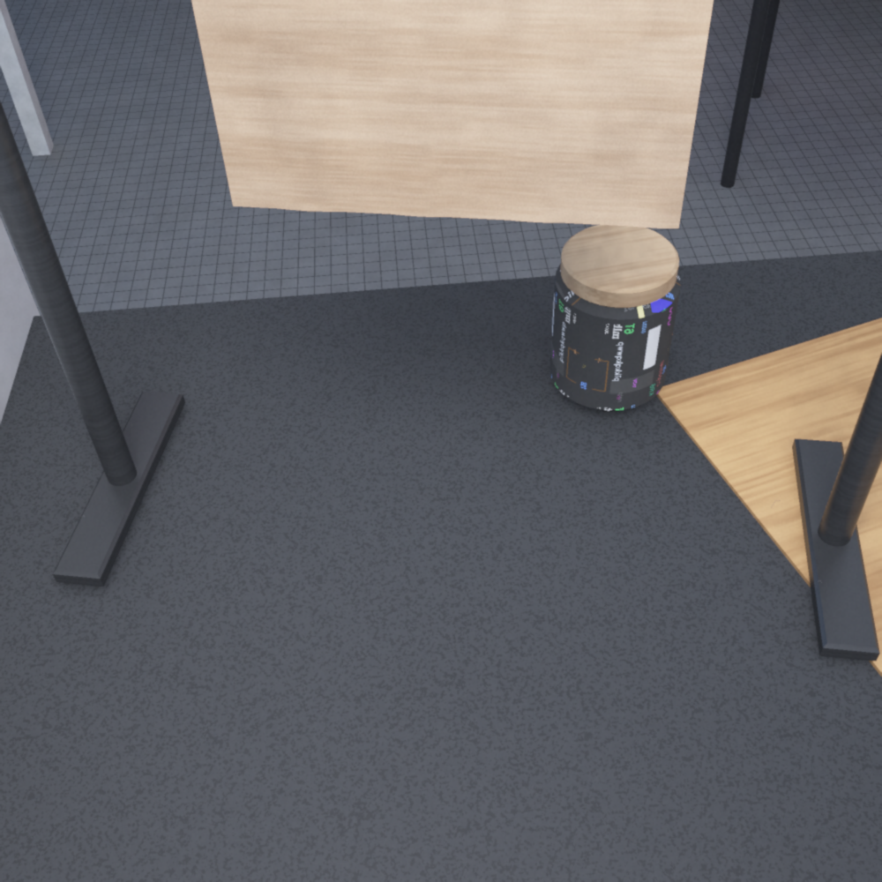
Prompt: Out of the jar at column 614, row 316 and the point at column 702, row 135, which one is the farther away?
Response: The point at column 702, row 135

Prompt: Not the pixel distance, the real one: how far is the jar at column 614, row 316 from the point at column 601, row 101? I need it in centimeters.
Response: Around 23.4 cm

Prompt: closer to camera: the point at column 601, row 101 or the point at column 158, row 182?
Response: The point at column 601, row 101

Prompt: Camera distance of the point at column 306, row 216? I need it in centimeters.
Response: Around 204.8 cm

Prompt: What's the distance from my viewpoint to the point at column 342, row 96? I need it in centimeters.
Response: Around 43.9 cm

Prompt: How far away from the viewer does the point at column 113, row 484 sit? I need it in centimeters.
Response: Around 66.2 cm

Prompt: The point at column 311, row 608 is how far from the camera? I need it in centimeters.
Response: Around 60.9 cm

